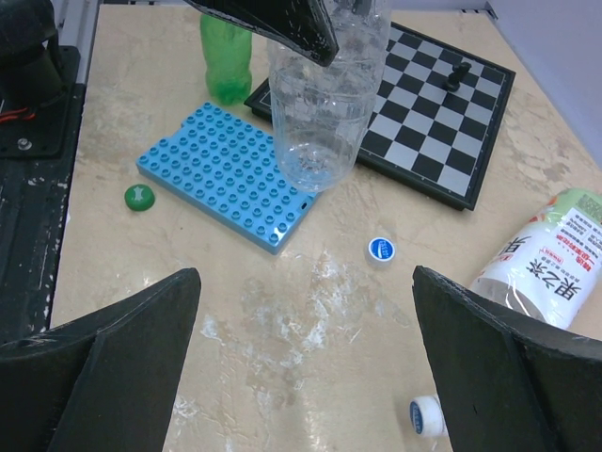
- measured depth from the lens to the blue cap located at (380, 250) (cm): 40
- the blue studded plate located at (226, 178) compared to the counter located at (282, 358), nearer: counter
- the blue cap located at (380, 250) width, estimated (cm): 3
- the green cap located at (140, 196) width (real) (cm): 3
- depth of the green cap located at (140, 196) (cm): 39
